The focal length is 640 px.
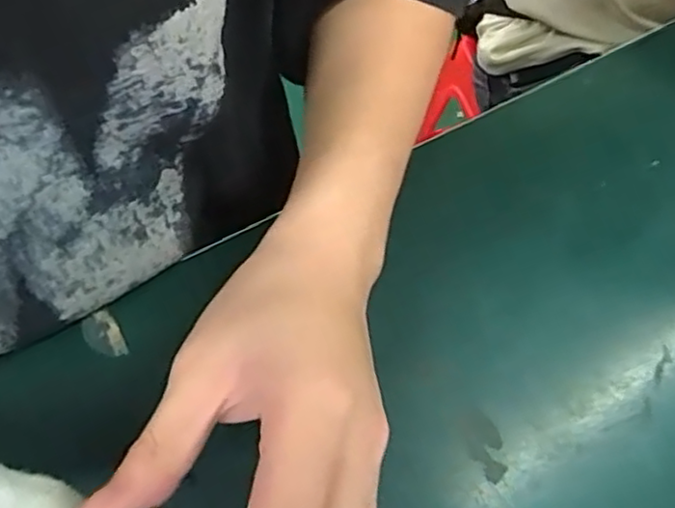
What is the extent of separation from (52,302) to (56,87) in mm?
115

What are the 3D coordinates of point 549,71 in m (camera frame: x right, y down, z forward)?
(0.222, -0.190, 0.651)

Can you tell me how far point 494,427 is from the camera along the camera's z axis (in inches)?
12.66

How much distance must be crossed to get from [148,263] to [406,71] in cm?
16.5

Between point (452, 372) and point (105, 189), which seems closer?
point (105, 189)

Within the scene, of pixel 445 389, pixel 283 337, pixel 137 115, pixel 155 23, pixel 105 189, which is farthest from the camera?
pixel 445 389

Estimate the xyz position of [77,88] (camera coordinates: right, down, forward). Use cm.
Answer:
(-9.4, -6.0, 23.4)

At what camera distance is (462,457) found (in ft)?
1.029

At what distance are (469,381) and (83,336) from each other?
19.6 cm

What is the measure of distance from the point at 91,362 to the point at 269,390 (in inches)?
6.59

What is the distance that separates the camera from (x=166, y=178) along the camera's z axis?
1.048ft

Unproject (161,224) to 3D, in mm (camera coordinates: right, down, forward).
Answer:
(-89, -15, 332)

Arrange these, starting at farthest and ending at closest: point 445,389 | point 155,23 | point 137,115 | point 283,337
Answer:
point 445,389, point 137,115, point 155,23, point 283,337

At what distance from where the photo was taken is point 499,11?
0.648m

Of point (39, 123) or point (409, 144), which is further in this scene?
point (409, 144)

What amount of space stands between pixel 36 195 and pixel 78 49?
0.263ft

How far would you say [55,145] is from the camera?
261mm

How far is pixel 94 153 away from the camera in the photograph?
0.918 ft

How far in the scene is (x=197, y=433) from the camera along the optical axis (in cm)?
21.1

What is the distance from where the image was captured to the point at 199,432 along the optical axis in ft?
0.694

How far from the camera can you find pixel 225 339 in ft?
0.716

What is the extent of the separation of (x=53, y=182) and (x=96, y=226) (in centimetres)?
3.5

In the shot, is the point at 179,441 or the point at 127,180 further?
the point at 127,180
